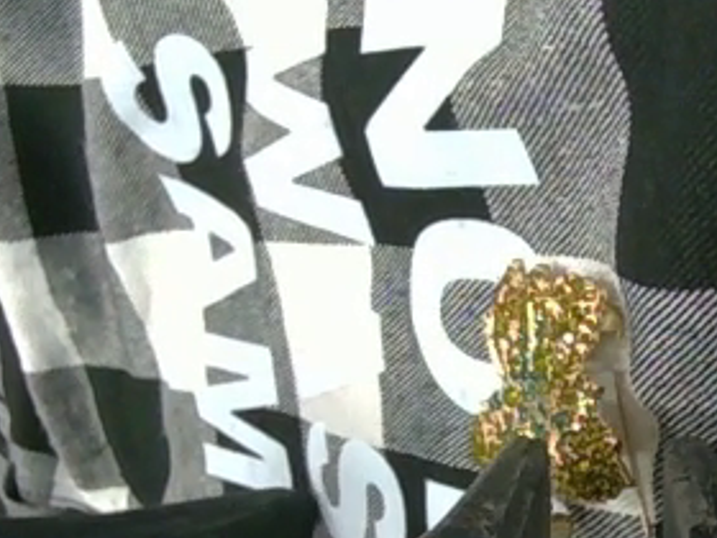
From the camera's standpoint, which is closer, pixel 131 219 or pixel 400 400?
pixel 400 400

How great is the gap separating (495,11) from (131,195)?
138mm

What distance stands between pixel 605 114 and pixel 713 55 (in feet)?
0.10

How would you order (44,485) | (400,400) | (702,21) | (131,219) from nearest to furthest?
1. (702,21)
2. (400,400)
3. (131,219)
4. (44,485)

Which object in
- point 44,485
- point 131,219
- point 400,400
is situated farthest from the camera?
point 44,485

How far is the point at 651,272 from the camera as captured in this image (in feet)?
0.43

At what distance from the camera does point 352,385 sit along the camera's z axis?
0.711 ft

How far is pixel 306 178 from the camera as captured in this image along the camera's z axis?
8.46 inches

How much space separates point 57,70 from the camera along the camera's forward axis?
0.30 m

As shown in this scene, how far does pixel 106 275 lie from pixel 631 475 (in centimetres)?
19.5

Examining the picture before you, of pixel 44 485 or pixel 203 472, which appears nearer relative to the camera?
pixel 203 472

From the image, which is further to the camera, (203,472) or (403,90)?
(203,472)

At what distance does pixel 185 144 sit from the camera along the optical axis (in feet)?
0.84

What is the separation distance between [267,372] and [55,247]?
91mm

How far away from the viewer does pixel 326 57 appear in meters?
0.20

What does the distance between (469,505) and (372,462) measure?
103 mm

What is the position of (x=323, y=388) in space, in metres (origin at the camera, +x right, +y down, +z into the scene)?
(-0.006, 0.024, 0.228)

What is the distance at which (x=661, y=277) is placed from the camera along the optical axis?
0.428ft

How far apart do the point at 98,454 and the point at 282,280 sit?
134mm

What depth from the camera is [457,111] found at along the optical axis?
0.555ft

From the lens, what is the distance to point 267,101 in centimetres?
22.1

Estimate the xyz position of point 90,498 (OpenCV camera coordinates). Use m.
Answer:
(-0.076, 0.068, 0.349)

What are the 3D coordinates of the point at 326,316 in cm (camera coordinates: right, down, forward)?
(-0.5, 0.9, 22.1)
